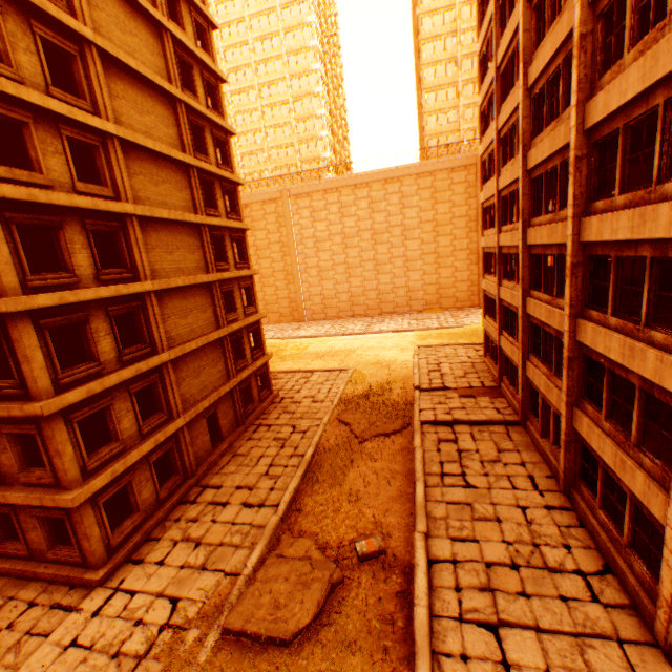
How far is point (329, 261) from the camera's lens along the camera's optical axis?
47.1 metres

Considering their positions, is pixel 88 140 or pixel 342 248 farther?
pixel 342 248

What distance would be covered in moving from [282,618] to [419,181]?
44465 mm

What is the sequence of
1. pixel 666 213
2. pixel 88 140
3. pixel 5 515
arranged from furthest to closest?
pixel 5 515 → pixel 88 140 → pixel 666 213

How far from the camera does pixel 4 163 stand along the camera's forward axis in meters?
14.2

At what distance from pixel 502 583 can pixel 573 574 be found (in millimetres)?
1977

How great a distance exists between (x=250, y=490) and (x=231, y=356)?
7877mm

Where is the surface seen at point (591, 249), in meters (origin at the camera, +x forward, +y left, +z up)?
(9.60, -7.31, 2.48)

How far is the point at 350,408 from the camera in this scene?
2072 centimetres

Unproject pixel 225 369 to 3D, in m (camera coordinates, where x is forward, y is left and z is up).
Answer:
(19.77, 6.52, -1.95)

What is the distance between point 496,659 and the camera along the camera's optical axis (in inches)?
298

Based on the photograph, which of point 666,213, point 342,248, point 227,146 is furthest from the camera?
point 342,248

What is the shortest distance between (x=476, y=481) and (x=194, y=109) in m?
22.6

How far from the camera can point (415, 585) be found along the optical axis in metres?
9.27

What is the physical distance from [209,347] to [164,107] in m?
11.9

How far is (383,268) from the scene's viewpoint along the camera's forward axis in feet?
150

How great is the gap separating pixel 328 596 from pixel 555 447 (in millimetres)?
10176

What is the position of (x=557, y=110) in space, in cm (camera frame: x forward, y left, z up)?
(1680, -1105, 1126)

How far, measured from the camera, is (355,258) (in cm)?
4622

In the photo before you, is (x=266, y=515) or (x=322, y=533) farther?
(x=266, y=515)

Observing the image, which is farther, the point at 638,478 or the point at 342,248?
the point at 342,248

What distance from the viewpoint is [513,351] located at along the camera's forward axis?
17.7 meters

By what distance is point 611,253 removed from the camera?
865cm
